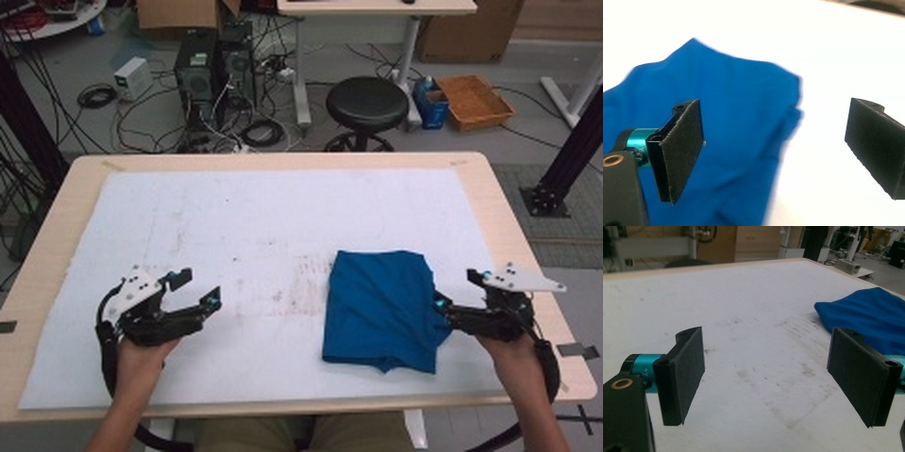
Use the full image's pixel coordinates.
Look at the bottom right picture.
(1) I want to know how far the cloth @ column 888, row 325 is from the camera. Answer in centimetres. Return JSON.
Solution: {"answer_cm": 33.1}
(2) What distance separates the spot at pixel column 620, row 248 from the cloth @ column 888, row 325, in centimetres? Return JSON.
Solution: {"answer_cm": 178.7}
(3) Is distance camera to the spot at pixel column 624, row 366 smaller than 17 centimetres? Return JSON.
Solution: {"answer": true}
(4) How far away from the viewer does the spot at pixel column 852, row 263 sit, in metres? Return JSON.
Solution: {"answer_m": 2.775}
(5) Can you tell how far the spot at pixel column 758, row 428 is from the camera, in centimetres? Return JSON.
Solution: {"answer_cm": 16.8}
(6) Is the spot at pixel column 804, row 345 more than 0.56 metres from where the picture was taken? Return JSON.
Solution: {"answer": false}
